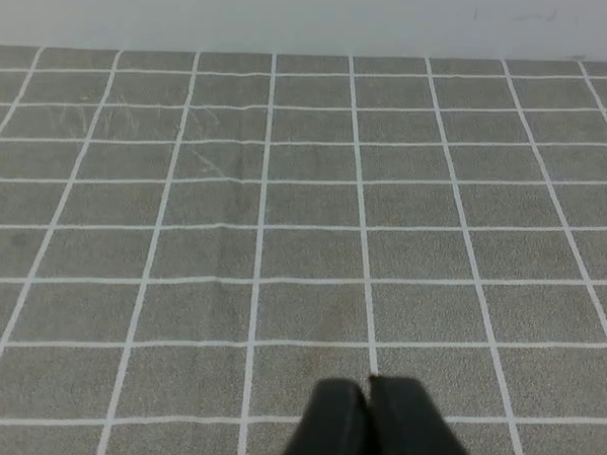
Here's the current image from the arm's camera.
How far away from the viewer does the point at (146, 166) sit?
~461 millimeters
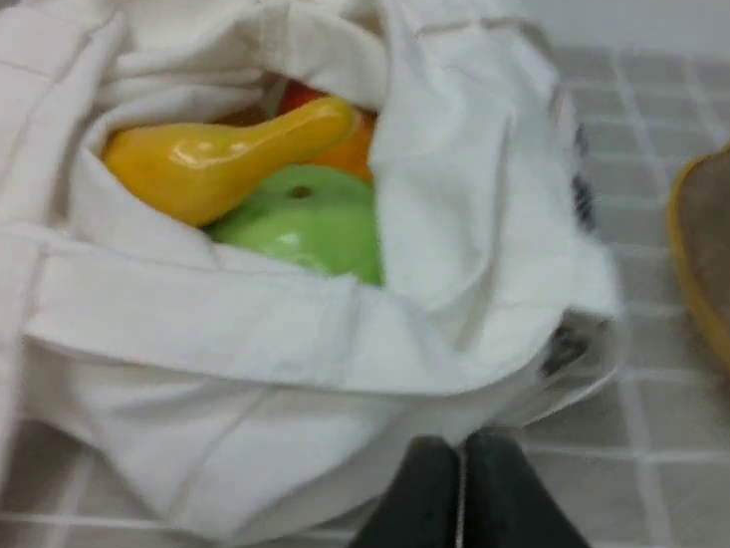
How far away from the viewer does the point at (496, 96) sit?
~278 millimeters
